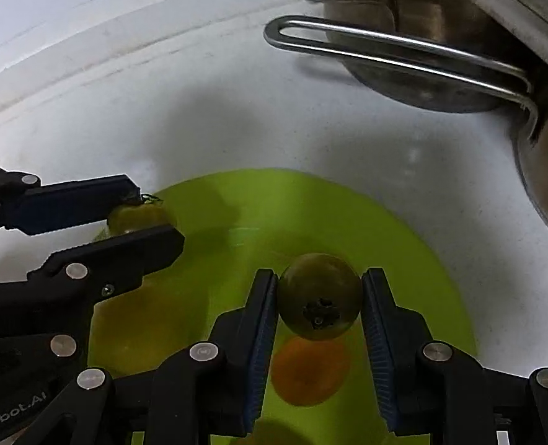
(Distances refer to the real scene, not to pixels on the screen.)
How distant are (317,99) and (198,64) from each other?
0.12 metres

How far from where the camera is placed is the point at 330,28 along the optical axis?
197mm

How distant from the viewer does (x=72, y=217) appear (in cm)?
13.9

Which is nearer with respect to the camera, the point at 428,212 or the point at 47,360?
the point at 47,360

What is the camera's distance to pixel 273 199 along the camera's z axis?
0.21 m

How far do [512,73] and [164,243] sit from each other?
0.646 feet

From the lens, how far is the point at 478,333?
17.1 centimetres

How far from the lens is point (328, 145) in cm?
24.4

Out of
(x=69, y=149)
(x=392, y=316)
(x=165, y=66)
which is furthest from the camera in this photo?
(x=165, y=66)

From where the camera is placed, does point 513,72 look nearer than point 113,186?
No

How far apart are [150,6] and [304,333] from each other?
0.32 m

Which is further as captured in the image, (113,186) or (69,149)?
(69,149)

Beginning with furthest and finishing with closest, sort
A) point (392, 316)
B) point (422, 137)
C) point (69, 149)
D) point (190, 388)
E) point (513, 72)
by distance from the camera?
point (69, 149), point (422, 137), point (513, 72), point (392, 316), point (190, 388)

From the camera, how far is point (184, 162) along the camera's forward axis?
0.833ft

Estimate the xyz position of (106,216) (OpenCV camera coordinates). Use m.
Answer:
(-0.071, -0.001, 0.151)

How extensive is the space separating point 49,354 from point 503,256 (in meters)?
0.21

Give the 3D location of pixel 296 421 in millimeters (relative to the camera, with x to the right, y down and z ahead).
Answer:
(8, 93, 162)

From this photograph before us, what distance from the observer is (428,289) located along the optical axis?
0.554ft

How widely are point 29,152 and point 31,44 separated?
115 millimetres

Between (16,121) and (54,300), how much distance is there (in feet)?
1.05

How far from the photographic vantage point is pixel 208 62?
307 millimetres

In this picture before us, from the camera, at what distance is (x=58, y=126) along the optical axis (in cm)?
29.5

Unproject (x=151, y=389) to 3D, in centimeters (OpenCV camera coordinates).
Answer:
(-2.6, 3.5, 7.2)
